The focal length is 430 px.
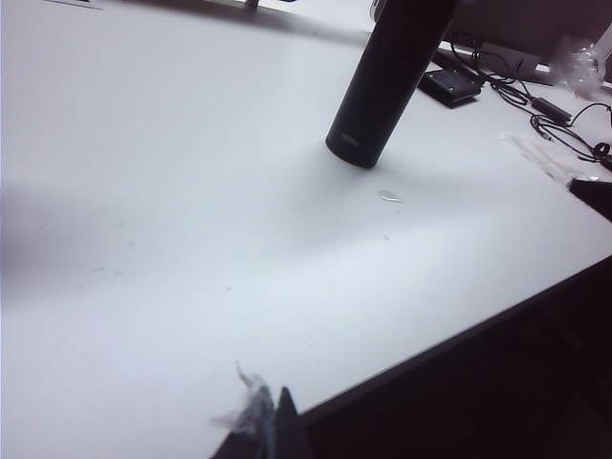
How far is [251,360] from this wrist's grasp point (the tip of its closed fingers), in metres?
0.16

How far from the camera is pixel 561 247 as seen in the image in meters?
0.51

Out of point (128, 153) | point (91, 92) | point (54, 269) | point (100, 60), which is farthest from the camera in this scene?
point (100, 60)

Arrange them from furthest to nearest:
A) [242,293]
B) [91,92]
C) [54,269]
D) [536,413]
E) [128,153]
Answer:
[536,413] > [91,92] > [128,153] > [242,293] > [54,269]

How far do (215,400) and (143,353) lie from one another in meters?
0.04

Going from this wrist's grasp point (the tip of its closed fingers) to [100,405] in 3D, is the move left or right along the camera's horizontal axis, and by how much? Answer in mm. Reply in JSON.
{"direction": "left", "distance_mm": 88}

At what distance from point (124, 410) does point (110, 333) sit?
0.04 m

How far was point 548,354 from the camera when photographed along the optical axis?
142.0 cm

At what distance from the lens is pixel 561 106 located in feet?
3.95

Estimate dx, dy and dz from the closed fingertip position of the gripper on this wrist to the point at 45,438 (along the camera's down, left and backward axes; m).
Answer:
(0.049, 0.103, -0.086)

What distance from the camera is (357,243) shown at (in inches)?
14.46

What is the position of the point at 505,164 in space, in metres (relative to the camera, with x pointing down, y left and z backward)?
(-0.099, -0.289, -0.658)

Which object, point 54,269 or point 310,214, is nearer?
point 54,269

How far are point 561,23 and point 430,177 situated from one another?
4.003 ft

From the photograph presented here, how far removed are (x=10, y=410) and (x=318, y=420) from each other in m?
0.15

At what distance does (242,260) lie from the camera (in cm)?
30.2

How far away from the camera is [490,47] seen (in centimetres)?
123.4

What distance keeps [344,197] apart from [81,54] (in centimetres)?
30.0

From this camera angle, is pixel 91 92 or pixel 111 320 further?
pixel 91 92

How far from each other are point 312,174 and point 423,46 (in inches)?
6.00

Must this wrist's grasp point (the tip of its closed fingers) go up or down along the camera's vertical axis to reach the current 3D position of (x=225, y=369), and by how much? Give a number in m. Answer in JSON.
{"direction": "down", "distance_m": 0.037}

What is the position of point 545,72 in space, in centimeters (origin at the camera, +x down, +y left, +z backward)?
(-54.4, -79.4, -149.7)

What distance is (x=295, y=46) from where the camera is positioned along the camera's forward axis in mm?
717

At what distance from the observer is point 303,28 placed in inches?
32.21

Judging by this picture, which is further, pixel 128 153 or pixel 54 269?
pixel 128 153

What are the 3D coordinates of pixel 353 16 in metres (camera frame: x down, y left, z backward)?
(-0.520, -0.095, -1.060)

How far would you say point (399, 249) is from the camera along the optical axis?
1.262 ft
